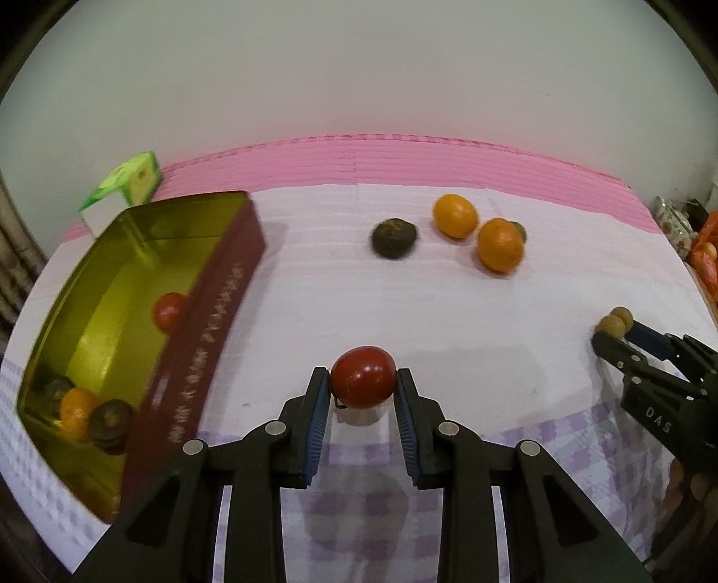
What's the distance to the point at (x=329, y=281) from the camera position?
19.4 cm
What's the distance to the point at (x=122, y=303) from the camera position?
18.3 cm
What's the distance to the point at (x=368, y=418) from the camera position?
13.6 cm
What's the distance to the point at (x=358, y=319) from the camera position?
17.4 cm
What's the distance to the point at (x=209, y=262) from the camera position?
13.9 cm
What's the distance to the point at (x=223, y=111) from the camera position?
31.2 cm
